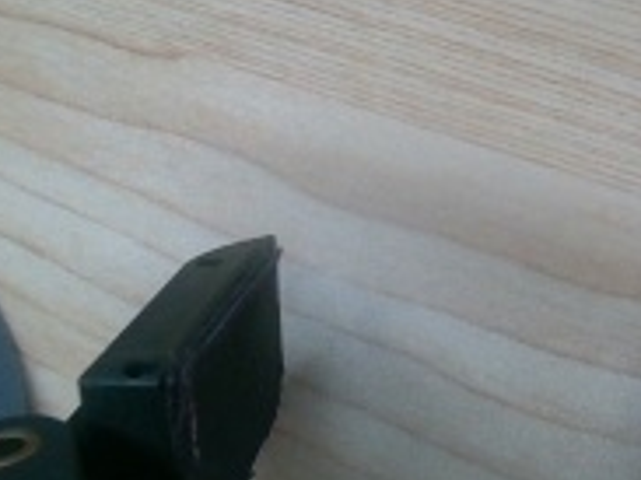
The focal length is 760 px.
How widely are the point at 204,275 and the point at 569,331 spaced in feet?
0.175

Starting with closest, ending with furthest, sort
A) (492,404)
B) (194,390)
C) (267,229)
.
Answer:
(194,390) < (492,404) < (267,229)

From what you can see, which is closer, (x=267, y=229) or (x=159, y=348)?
(x=159, y=348)

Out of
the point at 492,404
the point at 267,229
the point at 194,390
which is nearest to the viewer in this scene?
the point at 194,390

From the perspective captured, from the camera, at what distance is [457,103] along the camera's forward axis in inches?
5.15

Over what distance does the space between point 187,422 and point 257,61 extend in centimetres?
8.7

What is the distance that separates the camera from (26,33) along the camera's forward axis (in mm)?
152

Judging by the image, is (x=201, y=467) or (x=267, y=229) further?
(x=267, y=229)

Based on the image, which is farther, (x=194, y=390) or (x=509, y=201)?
(x=509, y=201)

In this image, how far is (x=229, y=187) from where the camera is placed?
5.02 inches

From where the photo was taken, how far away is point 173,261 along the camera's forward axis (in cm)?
12.2

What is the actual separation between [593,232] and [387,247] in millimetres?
32

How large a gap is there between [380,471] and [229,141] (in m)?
0.061

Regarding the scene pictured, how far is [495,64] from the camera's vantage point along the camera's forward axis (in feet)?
0.440

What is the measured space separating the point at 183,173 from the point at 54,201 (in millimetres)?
21

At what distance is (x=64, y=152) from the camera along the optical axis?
0.445ft

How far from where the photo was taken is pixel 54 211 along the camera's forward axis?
129 mm

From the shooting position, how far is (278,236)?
0.399 feet

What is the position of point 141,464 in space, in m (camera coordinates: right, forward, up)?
(-0.015, 0.068, -0.019)

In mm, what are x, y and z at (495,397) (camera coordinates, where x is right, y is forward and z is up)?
(25, 103, -22)

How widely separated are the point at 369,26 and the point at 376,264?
0.166 feet

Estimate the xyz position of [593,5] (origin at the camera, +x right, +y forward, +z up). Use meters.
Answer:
(0.052, 0.139, 0.044)

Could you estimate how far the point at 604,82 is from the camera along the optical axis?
0.129 m
